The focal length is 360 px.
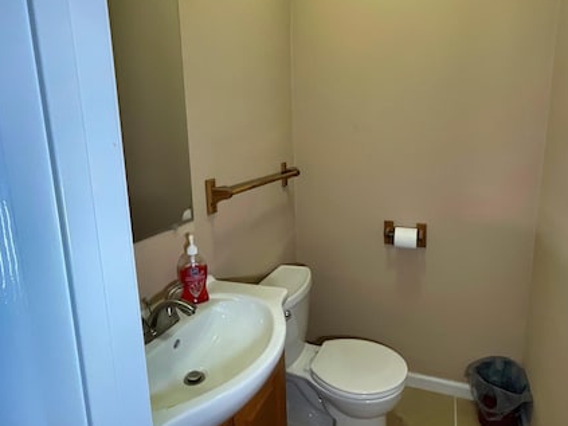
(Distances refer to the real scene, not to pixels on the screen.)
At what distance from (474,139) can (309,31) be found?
101 cm

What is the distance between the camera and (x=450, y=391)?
2.01m

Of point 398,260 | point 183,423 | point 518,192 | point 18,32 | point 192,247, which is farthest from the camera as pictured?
point 398,260

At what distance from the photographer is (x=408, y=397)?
2.04m

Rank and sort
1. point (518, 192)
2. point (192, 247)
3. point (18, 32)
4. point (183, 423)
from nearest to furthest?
point (18, 32) < point (183, 423) < point (192, 247) < point (518, 192)

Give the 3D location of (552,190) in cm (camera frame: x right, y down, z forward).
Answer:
(113, -10, 140)

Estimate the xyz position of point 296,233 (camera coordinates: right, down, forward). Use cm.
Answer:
(8, 11, 214)

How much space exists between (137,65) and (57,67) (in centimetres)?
71

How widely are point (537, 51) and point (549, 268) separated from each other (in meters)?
0.95

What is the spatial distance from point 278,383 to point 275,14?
5.27 feet

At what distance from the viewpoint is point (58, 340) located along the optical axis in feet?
1.41

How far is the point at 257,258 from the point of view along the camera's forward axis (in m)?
1.73

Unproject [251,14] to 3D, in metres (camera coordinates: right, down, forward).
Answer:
(-0.14, -0.86, 1.51)

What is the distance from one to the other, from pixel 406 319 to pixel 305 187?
36.5 inches

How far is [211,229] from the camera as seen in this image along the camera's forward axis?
1.38 meters

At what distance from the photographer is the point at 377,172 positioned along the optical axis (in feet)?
6.09

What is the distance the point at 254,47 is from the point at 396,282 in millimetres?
1405

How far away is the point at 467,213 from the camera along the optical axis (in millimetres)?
1725

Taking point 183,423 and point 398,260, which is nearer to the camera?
point 183,423

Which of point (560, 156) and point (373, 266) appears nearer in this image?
point (560, 156)

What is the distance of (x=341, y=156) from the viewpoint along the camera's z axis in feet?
6.30

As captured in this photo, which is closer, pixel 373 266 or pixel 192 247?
pixel 192 247

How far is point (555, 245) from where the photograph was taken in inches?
53.3
